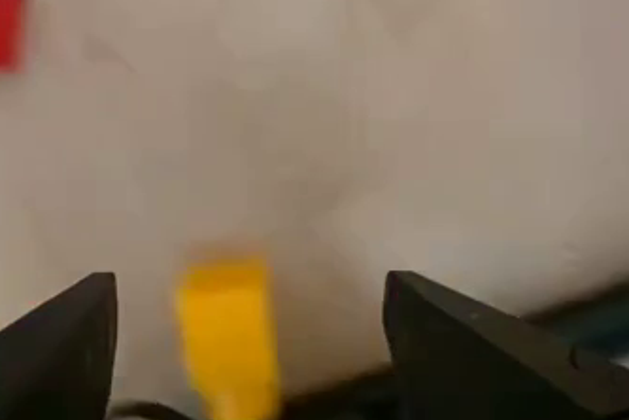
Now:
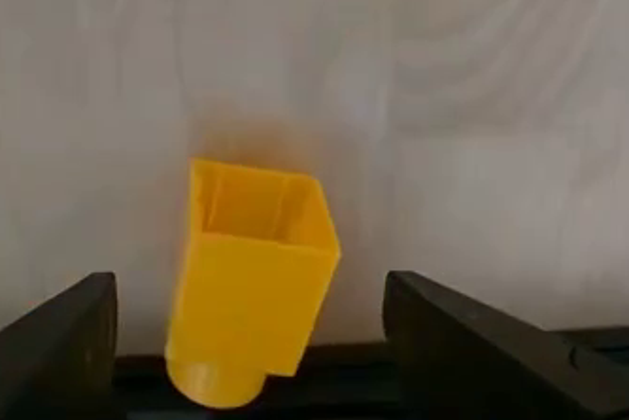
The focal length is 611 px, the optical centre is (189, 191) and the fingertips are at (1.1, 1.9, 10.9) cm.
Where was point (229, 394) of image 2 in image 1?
[247, 413]
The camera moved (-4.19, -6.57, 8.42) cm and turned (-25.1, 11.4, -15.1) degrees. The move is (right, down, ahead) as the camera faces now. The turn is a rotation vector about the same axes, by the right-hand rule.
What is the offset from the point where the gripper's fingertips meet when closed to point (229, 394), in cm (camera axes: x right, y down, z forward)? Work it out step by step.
Same point in image 1: (247, 413)
Lens distortion: small
Without the rotation = (247, 413) rotated by (25.1, -11.4, 15.1) degrees = (102, 130)
Parallax in y = 130 - 394 = -264 px
Pixels from centre = 130 - 191 = -61 px
Depth = (focal length × move down - pixels from centre × move ahead) / parallax = (611 × (-6.57) - (-61) × 8.42) / (-264) = (-4014.27 - (-513.62)) / (-264) = -3500.65 / (-264) = 13.3 cm
Right of the camera = (x - centre x) × depth / focal length = (229 - 189) × 13.3 / 611 = 0.9 cm
Down from the camera = (y - centre y) × depth / focal length = (394 - 191) × 13.3 / 611 = 4.4 cm
Offset = (right, down, depth) - fingertips = (0.9, 4.4, 13.3) - (1.1, 1.9, 10.9) = (-0.2, 2.5, 2.4) cm
Between the fingers? no
